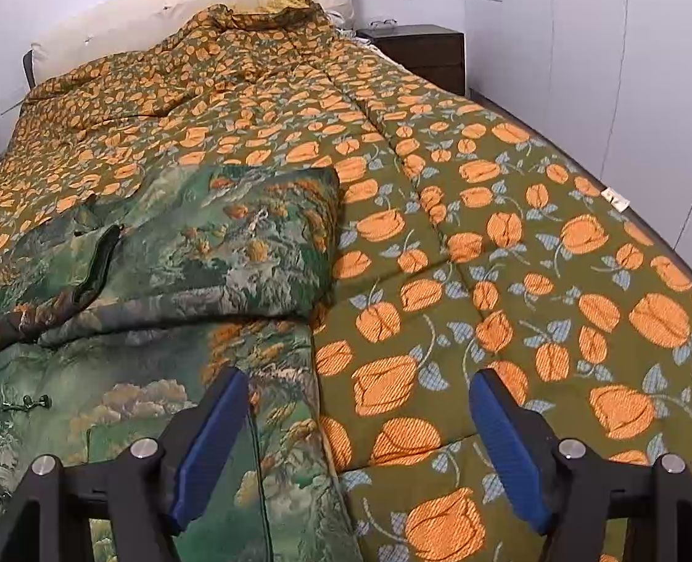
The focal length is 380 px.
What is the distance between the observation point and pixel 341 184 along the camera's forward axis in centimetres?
47.0

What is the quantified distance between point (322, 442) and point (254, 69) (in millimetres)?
1186

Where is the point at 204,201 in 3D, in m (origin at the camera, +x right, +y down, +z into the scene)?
(-0.171, -0.095, 0.426)

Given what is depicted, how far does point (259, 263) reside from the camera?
12.58 inches

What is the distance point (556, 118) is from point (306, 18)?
44.45 inches

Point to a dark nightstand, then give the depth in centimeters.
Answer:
(419,48), 147.8 centimeters

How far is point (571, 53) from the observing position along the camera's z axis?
3.393ft

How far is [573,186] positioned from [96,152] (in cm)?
109.1

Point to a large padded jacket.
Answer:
(167, 287)

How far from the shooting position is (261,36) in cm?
126.4

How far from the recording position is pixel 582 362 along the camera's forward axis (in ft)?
0.796

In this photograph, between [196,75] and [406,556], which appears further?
[196,75]

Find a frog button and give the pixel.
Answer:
[25, 402]

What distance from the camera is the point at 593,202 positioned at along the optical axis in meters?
0.342

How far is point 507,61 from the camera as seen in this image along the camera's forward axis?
148.6cm

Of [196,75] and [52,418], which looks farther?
[196,75]

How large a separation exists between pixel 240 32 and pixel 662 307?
1609mm

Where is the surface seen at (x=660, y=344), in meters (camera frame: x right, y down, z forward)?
(0.244, 0.053, 0.217)

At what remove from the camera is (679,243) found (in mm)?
804

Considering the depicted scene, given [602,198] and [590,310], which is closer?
[590,310]
